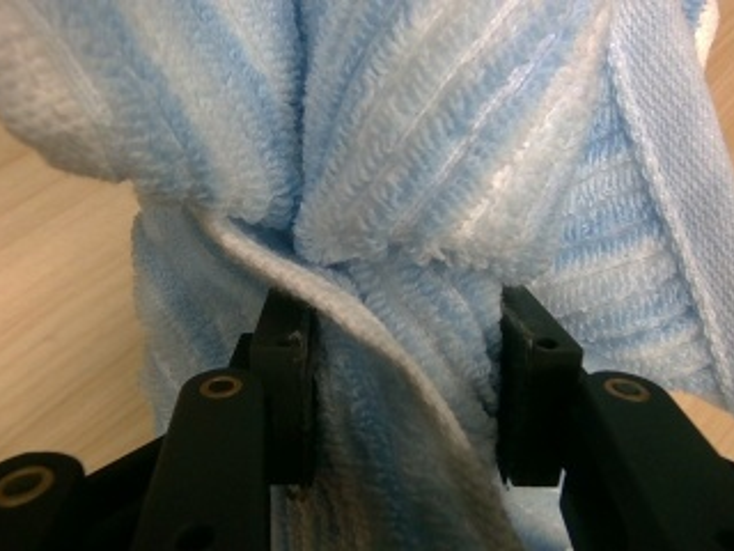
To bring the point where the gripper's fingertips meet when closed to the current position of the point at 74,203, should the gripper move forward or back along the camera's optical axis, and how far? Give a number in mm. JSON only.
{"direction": "forward", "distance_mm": 66}

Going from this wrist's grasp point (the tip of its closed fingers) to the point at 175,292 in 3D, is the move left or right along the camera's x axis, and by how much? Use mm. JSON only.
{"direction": "left", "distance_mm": 46}

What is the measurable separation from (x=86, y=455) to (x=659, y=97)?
0.645ft

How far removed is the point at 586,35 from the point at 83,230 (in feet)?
0.569

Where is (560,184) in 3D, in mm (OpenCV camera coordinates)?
(33, -15, 86)

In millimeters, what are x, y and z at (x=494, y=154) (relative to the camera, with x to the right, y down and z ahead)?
(19, -18, 77)

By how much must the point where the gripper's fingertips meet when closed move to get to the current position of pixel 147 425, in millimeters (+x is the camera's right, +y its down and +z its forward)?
(-85, 47, 64)

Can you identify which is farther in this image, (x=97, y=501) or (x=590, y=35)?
(x=590, y=35)

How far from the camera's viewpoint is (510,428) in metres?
0.079

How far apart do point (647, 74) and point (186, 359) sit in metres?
0.104

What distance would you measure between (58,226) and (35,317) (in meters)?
0.034

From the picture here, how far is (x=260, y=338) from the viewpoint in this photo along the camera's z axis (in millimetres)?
76

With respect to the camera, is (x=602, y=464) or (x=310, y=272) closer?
(x=602, y=464)

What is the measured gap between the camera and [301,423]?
75 mm

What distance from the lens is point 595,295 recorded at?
9.9cm

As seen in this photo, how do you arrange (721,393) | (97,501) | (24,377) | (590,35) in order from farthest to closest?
(24,377)
(721,393)
(590,35)
(97,501)

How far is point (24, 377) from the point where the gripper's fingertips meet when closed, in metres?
0.140

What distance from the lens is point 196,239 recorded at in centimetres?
9.7

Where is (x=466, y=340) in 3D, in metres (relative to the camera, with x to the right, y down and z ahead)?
(0.016, 0.011, 0.082)

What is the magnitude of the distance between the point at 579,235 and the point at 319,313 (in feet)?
0.172

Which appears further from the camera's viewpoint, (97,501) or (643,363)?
(643,363)

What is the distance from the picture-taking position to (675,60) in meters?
0.090

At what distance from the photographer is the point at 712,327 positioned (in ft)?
0.318

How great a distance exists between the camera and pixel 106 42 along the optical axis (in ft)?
0.219

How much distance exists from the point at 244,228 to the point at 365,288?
0.024m

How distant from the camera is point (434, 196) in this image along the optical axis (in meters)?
0.076

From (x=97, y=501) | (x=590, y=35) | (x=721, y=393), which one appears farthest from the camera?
(x=721, y=393)
